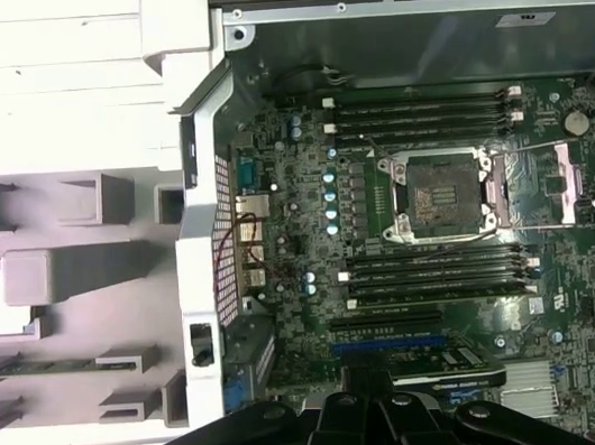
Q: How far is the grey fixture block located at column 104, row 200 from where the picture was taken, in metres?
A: around 0.333 metres
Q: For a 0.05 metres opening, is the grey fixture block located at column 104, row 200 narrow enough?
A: yes
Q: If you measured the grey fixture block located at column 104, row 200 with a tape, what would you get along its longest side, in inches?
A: around 2.2 inches
